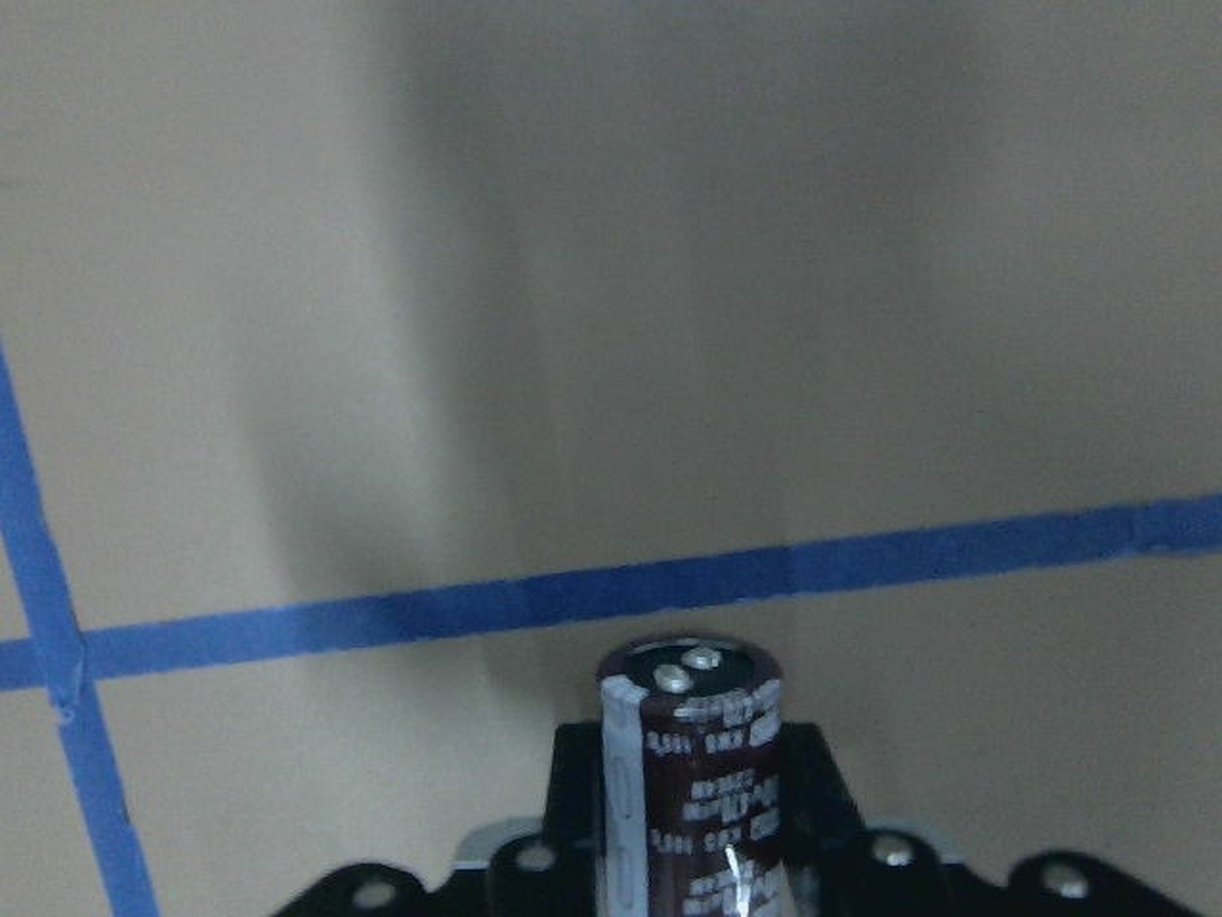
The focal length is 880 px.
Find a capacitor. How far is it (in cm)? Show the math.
Pixel: (690, 702)
Edges: (604, 778), (777, 774)
Span in the image = sqrt((777 - 604)^2 + (778 - 774)^2) = 173 px
Real span ≈ 2.8 cm
Depth = focal length * real span / span in the image = 880 * 2.8 / 173 = 14.2 cm
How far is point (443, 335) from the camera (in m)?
0.16
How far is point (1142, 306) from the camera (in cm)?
14.9
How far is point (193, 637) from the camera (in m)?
0.17
